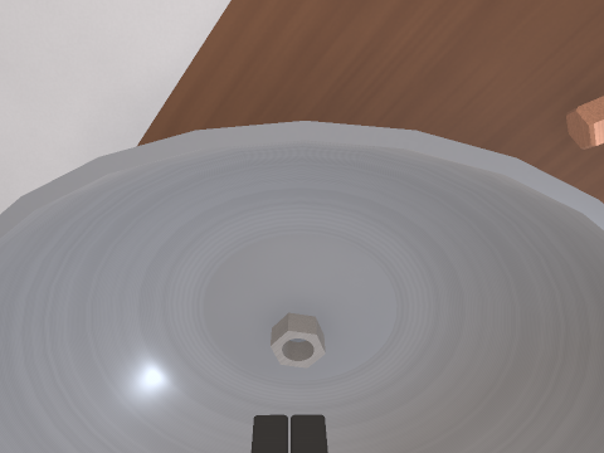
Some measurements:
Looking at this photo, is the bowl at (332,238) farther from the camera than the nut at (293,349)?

No

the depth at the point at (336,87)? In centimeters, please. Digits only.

11.8

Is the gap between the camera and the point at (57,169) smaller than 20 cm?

Yes

